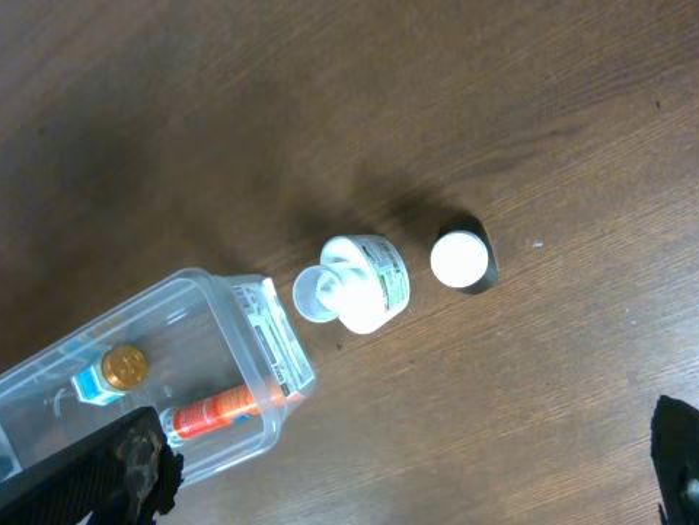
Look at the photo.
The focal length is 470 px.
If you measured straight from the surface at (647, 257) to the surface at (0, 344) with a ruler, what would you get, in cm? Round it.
62
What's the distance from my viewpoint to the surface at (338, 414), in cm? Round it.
40
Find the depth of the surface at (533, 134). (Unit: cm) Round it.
33
